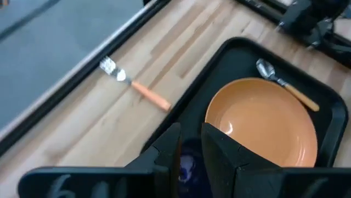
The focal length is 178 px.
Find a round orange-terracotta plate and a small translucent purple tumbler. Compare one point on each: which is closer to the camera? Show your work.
Round orange-terracotta plate: at (261, 122), depth ~ 42.5 cm
Small translucent purple tumbler: at (187, 165), depth ~ 37.7 cm
Depths: 37.7 < 42.5
Answer: small translucent purple tumbler
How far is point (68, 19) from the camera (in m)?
1.50
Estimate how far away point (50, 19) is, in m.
1.49
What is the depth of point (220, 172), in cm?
7.3
